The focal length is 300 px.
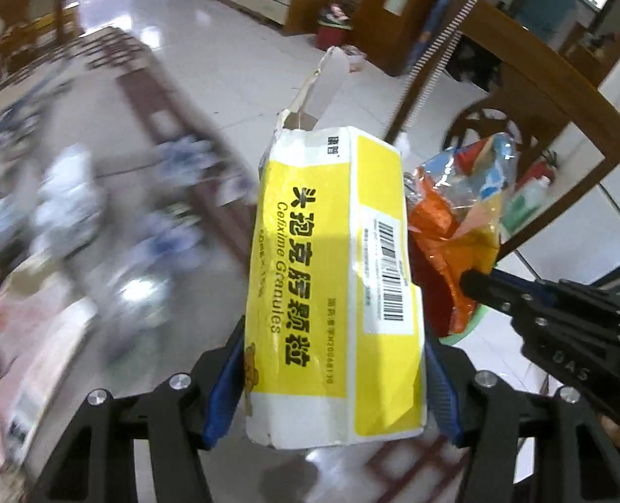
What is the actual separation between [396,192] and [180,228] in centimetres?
17.5

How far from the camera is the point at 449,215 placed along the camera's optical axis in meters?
0.152

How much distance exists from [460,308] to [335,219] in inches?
4.66

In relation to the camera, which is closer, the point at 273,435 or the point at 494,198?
the point at 273,435

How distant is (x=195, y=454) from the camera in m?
0.053

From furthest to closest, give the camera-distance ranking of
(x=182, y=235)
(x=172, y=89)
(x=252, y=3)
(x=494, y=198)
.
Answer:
(x=252, y=3) > (x=172, y=89) > (x=182, y=235) > (x=494, y=198)

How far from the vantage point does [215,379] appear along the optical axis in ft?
0.259

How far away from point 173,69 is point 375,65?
1474 mm

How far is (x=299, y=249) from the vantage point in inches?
3.87

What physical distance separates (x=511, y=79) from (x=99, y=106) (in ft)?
2.066

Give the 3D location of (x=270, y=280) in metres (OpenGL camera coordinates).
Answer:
(-0.012, -0.009, -0.093)

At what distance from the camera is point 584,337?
0.090m

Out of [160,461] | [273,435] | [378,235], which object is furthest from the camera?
[378,235]

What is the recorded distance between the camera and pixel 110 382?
159 mm

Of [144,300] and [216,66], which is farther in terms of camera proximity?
[216,66]

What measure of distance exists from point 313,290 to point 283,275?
10mm

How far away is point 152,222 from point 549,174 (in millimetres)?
1826

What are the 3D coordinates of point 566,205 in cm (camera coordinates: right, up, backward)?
(45.1, 7.9, -39.2)

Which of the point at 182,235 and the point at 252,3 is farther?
the point at 252,3

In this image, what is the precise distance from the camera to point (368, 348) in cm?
8.9

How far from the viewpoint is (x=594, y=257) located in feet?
3.328

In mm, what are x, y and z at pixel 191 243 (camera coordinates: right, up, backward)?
(-90, 6, -220)

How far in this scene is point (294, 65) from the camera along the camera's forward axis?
1.750 meters
